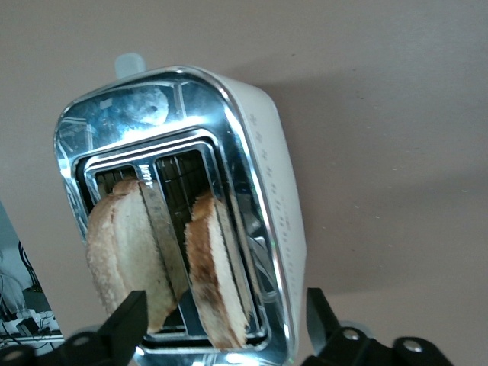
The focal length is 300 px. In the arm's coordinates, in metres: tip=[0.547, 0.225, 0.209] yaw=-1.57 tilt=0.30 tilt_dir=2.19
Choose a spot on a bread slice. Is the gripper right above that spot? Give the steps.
Bread slice: pixel (217, 301)
Where the gripper would land: (246, 261)
Error right in the picture ≈ -0.010 m
Error up in the picture ≈ -0.010 m
Picture right, in the arm's axes = (cos(yaw), sin(yaw)) = (cos(-1.57), sin(-1.57)) = (0.001, -1.000)
Picture up, in the arm's axes = (-sin(yaw), cos(yaw)) = (1.000, 0.001)
Move = error right · picture right + error up · picture up = -0.010 · (0.001, -1.000) + (-0.010) · (1.000, 0.001) = (-0.010, 0.010) m
New position = tip + move = (0.547, 0.225) + (-0.010, 0.010) = (0.537, 0.235) m
Distance to move = √((-0.010)² + 0.010²) = 0.014 m
Lined up (within 0.02 m)? 0.014 < 0.02, so yes
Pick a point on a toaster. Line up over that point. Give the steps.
Toaster: pixel (188, 130)
Where the gripper would land: (246, 261)
Error right in the picture ≈ -0.035 m
Error up in the picture ≈ 0.089 m
Picture right, in the arm's axes = (cos(yaw), sin(yaw)) = (cos(-1.57), sin(-1.57)) = (0.001, -1.000)
Picture up, in the arm's axes = (-sin(yaw), cos(yaw)) = (1.000, 0.001)
Move = error right · picture right + error up · picture up = -0.035 · (0.001, -1.000) + 0.089 · (1.000, 0.001) = (0.089, 0.035) m
New position = tip + move = (0.547, 0.225) + (0.089, 0.035) = (0.636, 0.260) m
Distance to move = √(0.089² + 0.035²) = 0.096 m
Lined up before moving (within 0.02 m)? 0.096 ≥ 0.02, so no
